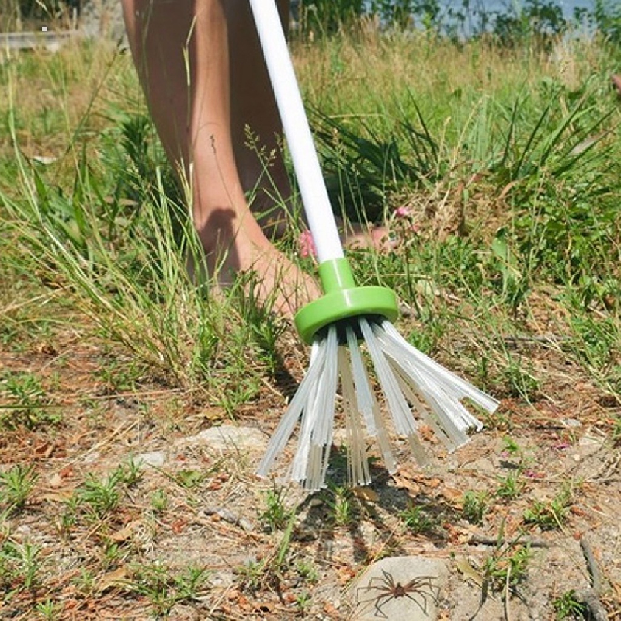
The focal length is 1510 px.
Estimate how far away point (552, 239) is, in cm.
161.6
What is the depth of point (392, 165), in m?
1.755
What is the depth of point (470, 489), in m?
1.240
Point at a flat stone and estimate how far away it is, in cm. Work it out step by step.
Position in the image: (228, 438)
Endpoints: (180, 440), (265, 438)
Size in pixels = sqrt((265 - 180)^2 + (440 - 438)^2) = 85 px
Actual size ≈ 7.4 cm
Distance from the camera = focal length * actual size / size in pixels = 1510 * 7.4 / 85 = 131.5 cm
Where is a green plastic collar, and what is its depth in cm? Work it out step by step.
Position in the image: (342, 301)
Endpoints: (295, 315), (390, 290)
Size in pixels = sqrt((390 - 295)^2 + (315 - 290)^2) = 98 px
Actual size ≈ 7.7 cm
Distance from the camera = focal length * actual size / size in pixels = 1510 * 7.7 / 98 = 118.6 cm
